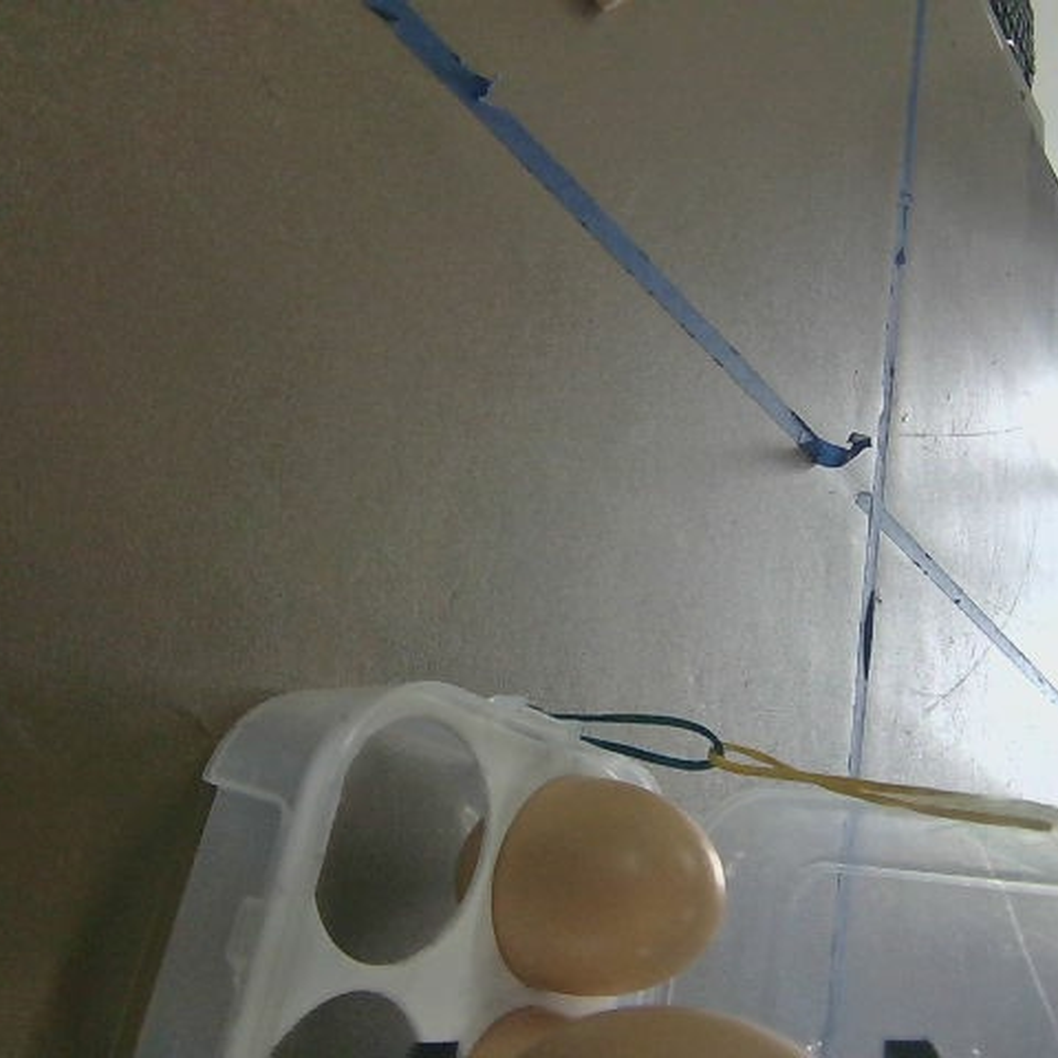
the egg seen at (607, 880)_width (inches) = 1.8
